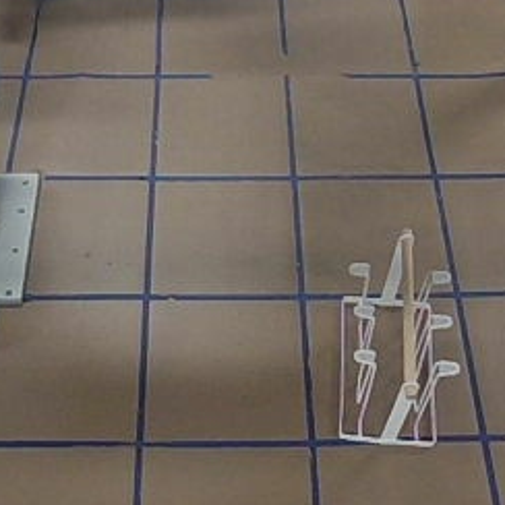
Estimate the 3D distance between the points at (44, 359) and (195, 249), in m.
0.295
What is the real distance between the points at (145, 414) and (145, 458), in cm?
6.5
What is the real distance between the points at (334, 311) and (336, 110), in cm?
42.7
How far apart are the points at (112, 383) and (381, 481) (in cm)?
40.3
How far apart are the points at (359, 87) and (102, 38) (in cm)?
50.1
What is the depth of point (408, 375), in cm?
91.4
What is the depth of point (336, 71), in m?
1.429
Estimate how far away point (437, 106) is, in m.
1.380
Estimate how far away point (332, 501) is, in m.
1.019
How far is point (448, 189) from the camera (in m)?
1.281
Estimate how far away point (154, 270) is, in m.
1.209
